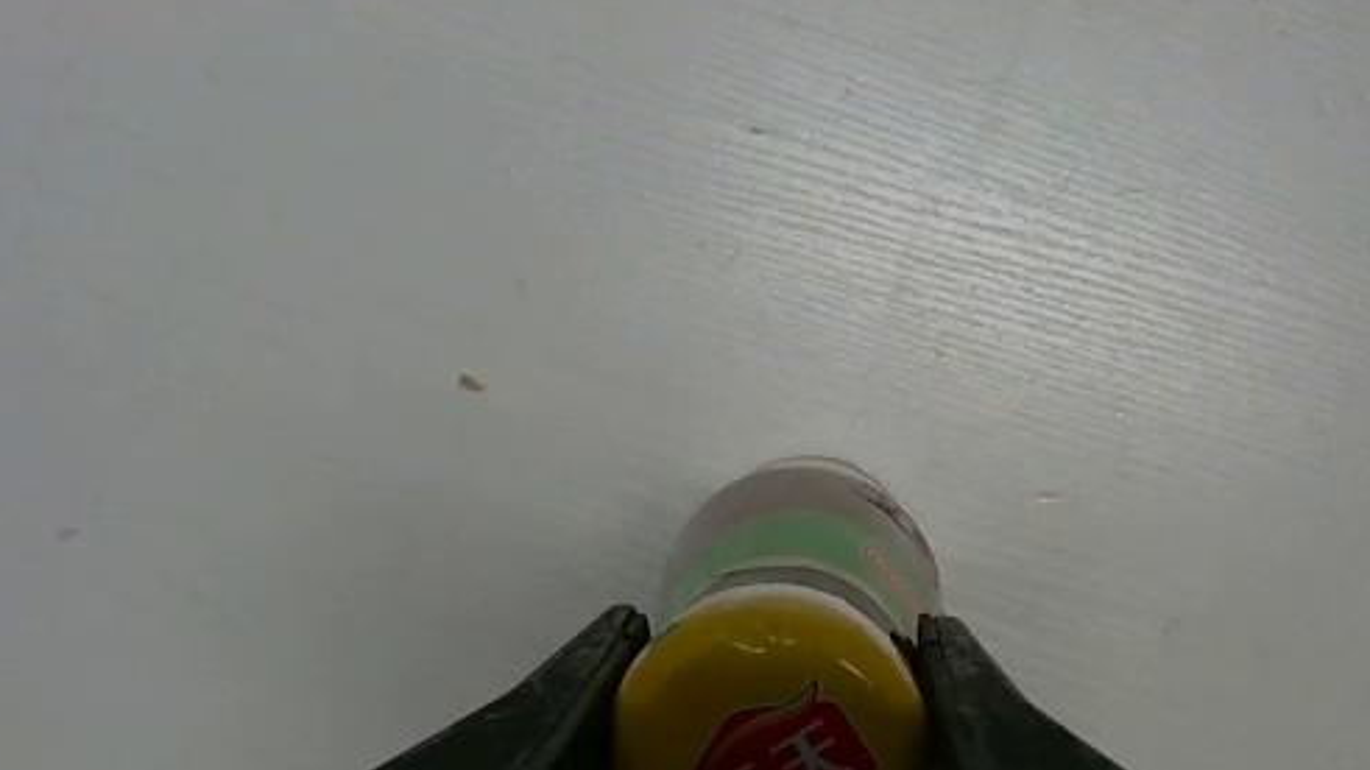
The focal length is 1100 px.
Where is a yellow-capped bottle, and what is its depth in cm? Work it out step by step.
Pixel: (774, 754)
Edges: (625, 678), (920, 694)
Size in the image = √((920 - 625)² + (694 - 678)²) = 295 px
Real size ≈ 2.9 cm
Depth = focal length · real size / size in the image = 1100 · 2.9 / 295 = 10.8 cm
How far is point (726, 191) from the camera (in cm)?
28.8
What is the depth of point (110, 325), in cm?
29.4
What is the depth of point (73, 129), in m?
0.290
